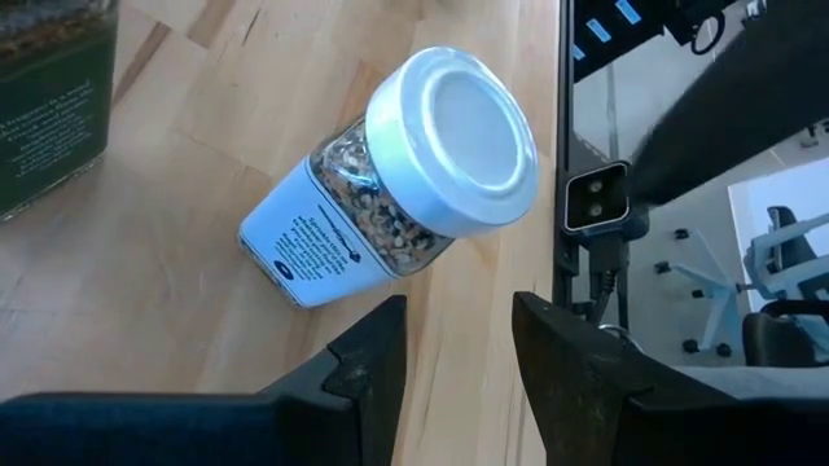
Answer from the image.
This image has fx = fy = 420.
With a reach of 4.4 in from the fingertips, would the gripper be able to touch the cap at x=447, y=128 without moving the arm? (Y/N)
Y
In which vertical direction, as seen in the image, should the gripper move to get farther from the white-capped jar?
Down
